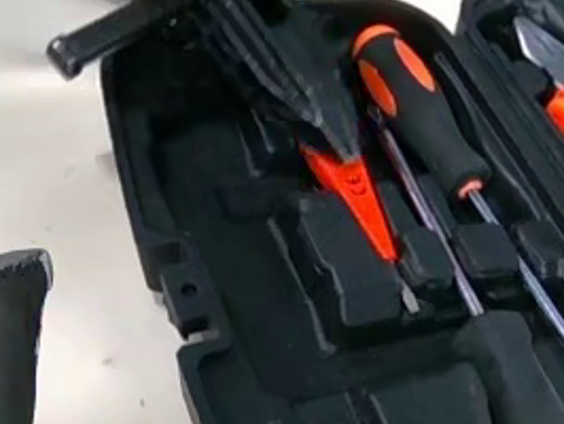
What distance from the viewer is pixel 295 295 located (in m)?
0.259

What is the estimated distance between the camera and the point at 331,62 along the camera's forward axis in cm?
29.4

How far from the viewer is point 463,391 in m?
0.233

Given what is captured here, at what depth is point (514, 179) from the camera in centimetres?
29.0

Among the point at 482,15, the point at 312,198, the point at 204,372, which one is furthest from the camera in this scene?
the point at 482,15

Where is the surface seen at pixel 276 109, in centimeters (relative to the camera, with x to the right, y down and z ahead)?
(-0.2, -3.5, 28.7)

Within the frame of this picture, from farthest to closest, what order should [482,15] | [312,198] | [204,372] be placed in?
[482,15]
[312,198]
[204,372]

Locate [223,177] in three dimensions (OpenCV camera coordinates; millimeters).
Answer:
(-20, -12, 286)

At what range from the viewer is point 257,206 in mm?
280

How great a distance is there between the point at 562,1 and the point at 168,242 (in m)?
0.215

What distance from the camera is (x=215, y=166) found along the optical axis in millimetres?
288

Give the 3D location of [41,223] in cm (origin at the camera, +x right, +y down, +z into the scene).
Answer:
(-7.9, 0.4, 27.1)

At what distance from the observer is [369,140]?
30.0 cm

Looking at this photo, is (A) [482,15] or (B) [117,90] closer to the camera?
(B) [117,90]

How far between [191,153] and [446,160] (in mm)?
88

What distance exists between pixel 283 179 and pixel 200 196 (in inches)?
1.21

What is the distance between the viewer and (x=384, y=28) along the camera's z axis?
327 mm

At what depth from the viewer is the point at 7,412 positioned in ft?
0.266

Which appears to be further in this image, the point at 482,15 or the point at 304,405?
the point at 482,15

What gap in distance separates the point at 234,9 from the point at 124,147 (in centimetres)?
5.9

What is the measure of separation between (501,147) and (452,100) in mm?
31

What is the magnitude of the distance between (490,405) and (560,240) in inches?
2.71
